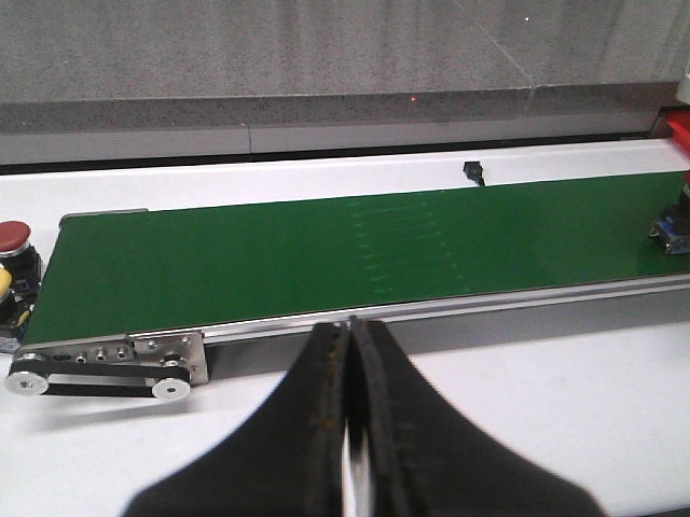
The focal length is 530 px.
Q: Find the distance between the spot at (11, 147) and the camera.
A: around 0.640 meters
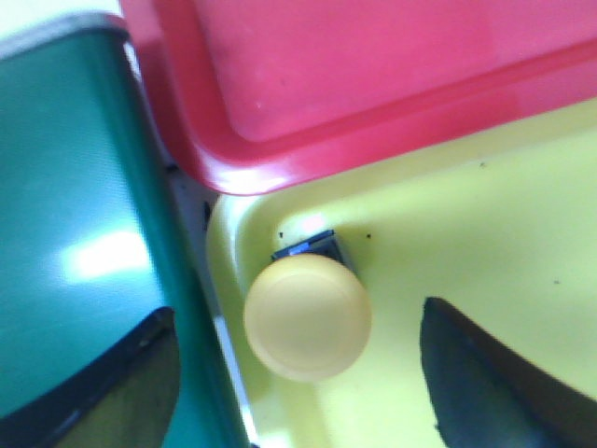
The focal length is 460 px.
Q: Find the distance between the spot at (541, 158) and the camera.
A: around 0.199 meters
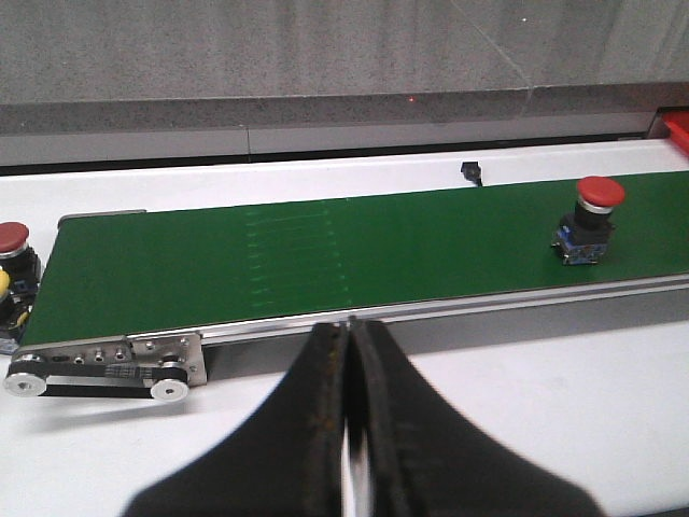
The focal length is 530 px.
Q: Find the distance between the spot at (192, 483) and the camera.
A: around 0.061 meters
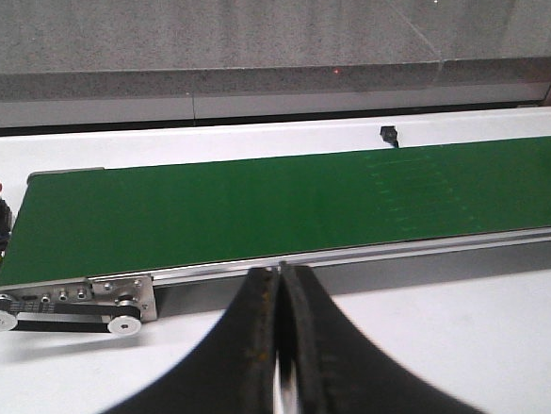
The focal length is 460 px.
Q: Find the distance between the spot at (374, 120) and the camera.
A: around 0.729 meters
